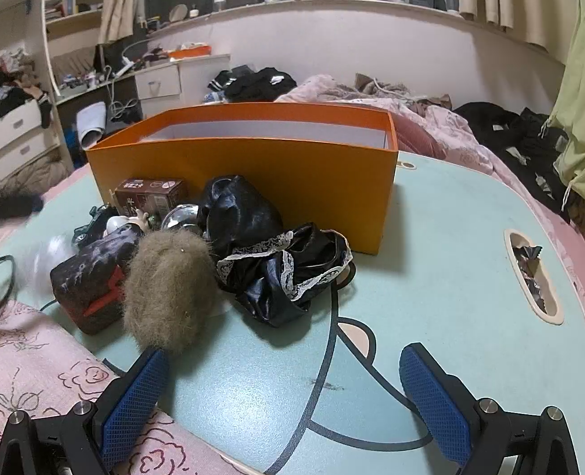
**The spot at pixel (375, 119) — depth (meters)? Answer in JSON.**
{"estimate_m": 0.226}

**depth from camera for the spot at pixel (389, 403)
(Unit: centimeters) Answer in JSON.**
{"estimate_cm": 9.6}

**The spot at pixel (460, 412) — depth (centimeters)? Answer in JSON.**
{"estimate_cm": 5.7}

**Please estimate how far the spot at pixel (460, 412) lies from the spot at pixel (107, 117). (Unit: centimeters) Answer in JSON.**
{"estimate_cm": 206.6}

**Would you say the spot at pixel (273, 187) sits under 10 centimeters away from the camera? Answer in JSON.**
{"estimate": false}

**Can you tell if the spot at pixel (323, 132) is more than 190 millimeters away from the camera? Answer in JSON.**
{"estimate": true}

